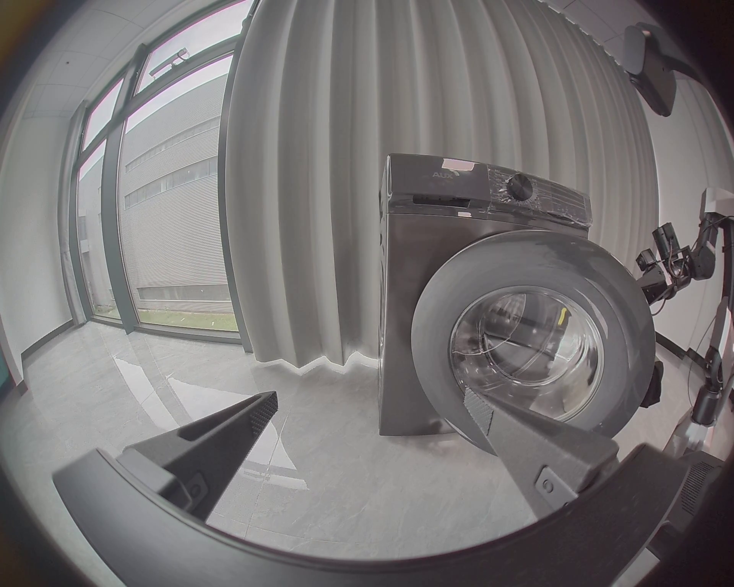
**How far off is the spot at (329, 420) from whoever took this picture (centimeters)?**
Approx. 68.4 centimeters

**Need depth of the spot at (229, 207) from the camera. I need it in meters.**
Approx. 0.715 meters

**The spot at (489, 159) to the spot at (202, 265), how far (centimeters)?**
Approx. 177.6 centimeters

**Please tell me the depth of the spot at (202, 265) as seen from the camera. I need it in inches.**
Approx. 43.3 inches

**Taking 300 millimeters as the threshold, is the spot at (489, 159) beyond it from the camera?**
Yes

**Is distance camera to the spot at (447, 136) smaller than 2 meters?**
Yes

